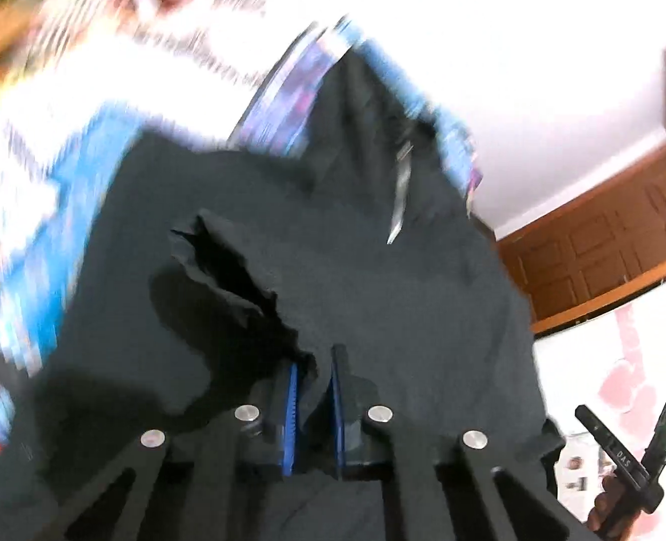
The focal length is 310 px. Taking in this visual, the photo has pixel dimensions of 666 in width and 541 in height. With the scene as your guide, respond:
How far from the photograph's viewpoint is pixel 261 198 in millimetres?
256

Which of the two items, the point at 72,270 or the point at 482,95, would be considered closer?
the point at 72,270

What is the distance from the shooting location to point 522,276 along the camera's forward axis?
6.140 feet

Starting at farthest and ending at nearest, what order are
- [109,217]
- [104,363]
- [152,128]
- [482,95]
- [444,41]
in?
[482,95] → [444,41] → [152,128] → [109,217] → [104,363]

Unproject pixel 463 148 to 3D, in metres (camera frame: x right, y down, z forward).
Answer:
(0.329, -0.304, 0.680)

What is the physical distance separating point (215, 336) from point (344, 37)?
56.9 centimetres

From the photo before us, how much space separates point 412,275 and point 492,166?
68.32 inches

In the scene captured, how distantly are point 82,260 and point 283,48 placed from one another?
370mm

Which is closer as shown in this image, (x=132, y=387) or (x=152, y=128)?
(x=132, y=387)

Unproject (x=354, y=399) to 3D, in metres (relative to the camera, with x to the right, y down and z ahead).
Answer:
(0.007, 0.038, 0.085)

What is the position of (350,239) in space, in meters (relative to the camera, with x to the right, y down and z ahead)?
(0.016, -0.028, 0.277)

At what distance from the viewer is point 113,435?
0.12m

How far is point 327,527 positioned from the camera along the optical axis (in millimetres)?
151

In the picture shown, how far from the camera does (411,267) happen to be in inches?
11.52

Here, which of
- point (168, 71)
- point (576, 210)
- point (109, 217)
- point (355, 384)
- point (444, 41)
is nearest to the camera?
point (355, 384)

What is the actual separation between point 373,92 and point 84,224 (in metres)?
0.39

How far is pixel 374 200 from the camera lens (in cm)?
30.5

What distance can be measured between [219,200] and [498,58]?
1487mm

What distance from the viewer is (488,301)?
12.69 inches

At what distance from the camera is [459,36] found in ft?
3.15

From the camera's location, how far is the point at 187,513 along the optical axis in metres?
0.04

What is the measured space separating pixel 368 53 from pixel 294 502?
2.308 ft

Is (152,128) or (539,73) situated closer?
(152,128)
